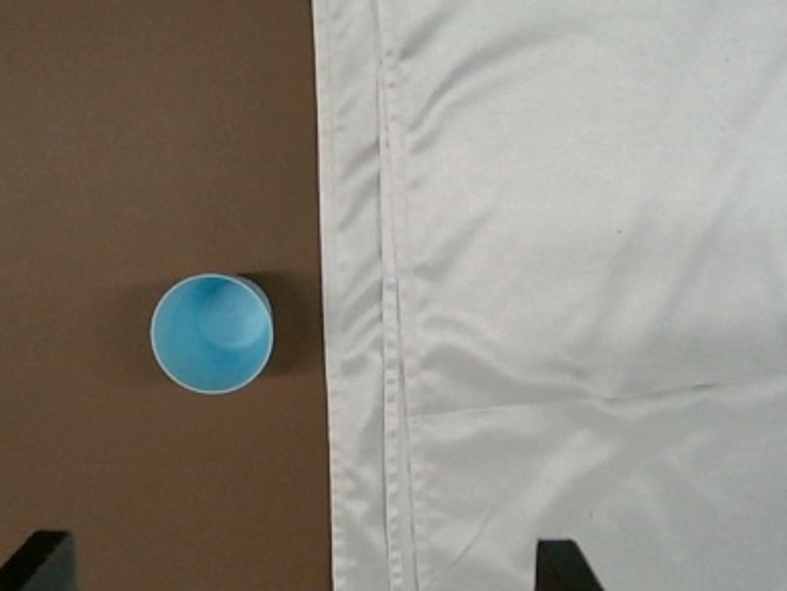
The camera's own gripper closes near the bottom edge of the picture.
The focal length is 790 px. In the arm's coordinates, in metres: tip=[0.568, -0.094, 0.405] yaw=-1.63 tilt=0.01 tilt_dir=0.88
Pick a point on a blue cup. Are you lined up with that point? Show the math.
Blue cup: at (213, 320)
Where the gripper would land: (347, 317)
Gap right in the picture ≈ -0.097 m
Gap up in the picture ≈ 0.000 m
Picture right, in the arm's axes = (cos(yaw), sin(yaw)) = (cos(-1.63), sin(-1.63)) = (-0.059, -0.998)
Picture up, in the arm's axes = (-sin(yaw), cos(yaw)) = (0.998, -0.059)
Move = gap right × picture right + gap up × picture up = -0.097 × (-0.059, -0.998) + 0.000 × (0.998, -0.059) = (0.006, 0.097) m
Target = tip + move = (0.568, -0.094) + (0.006, 0.097) = (0.574, 0.003) m
Length of the move = √(0.006² + 0.097²) = 0.097 m
Lined up (within 0.02 m)? 0.097 ≥ 0.02, so no
